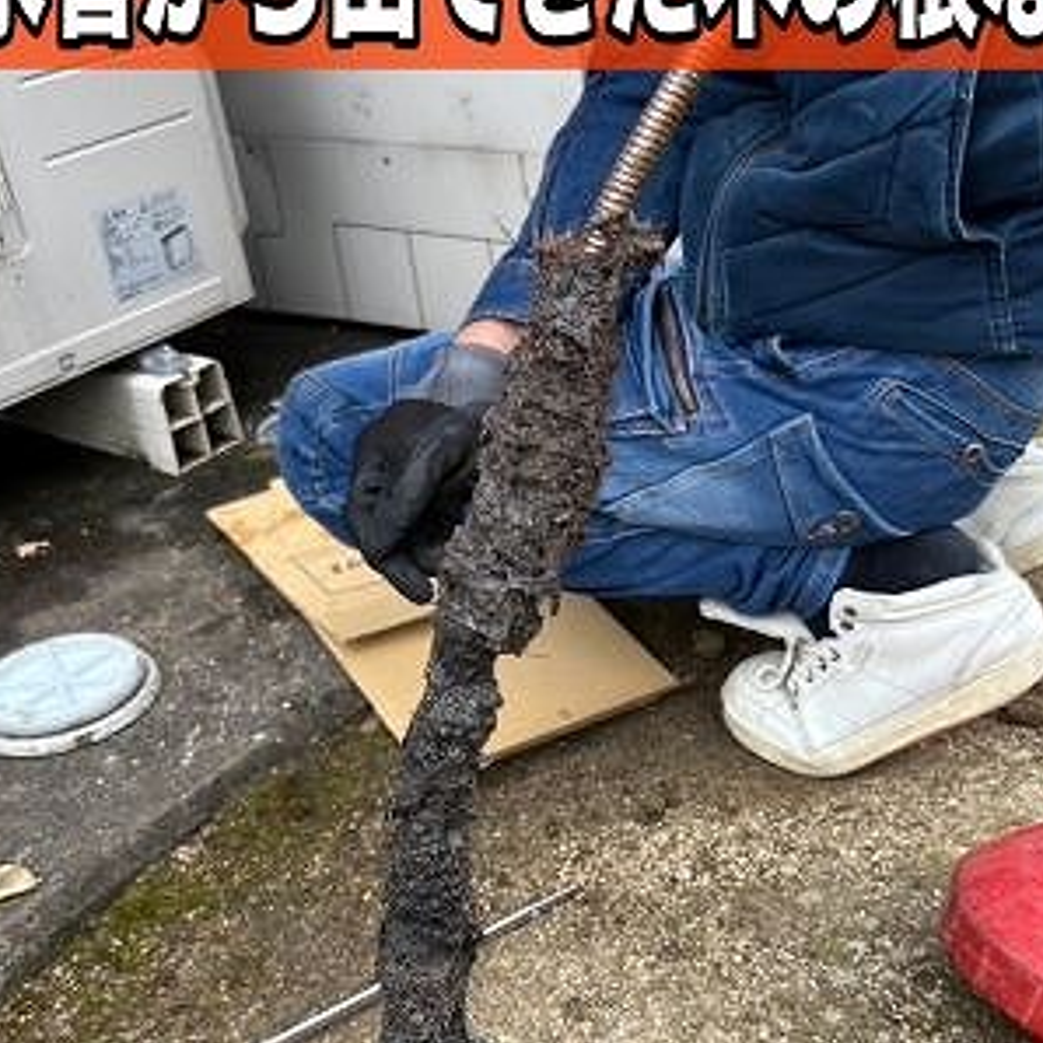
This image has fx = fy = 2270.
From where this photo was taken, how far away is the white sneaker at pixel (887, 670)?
Roughly 184cm.

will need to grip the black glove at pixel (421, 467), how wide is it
I'd say 9cm.

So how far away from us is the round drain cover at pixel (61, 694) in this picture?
Somewhere near 205cm.

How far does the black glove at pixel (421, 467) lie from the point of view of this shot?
167cm.

